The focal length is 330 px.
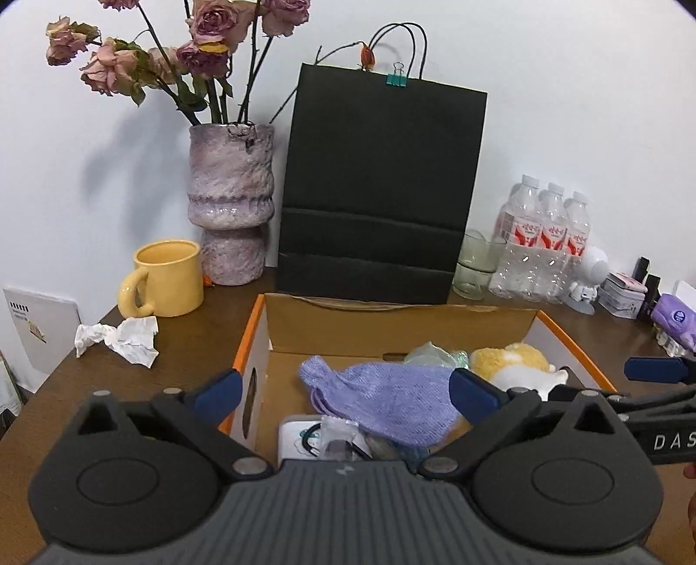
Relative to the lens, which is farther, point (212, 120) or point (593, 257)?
point (593, 257)

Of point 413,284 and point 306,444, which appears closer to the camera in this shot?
point 306,444

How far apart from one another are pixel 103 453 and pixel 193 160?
1.417ft

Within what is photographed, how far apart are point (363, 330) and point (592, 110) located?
0.621 metres

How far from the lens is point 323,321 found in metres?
0.333

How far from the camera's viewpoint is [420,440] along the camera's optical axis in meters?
0.175

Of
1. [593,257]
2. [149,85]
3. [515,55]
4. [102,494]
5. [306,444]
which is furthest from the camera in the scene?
[593,257]

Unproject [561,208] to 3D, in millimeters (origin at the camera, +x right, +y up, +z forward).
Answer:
(396, 152, 489)

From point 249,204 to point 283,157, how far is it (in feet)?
0.377

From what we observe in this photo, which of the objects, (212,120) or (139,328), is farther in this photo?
(212,120)

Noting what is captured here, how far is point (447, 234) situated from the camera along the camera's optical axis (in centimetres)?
43.4

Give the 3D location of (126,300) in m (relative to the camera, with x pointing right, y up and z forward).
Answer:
(-0.255, -0.010, 0.316)

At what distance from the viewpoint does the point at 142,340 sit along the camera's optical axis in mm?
307

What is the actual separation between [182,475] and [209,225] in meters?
0.418

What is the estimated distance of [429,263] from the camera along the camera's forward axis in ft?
1.489

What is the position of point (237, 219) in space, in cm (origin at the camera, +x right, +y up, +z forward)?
(-14.9, 9.8, 42.0)

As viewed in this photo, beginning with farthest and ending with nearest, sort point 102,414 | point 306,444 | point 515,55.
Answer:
point 515,55
point 306,444
point 102,414

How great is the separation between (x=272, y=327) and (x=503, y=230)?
1.408 feet

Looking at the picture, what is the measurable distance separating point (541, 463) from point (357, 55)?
534mm

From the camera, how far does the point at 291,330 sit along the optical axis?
335 millimetres

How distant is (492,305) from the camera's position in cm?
52.5

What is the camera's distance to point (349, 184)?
412 mm

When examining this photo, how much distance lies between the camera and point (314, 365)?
265mm
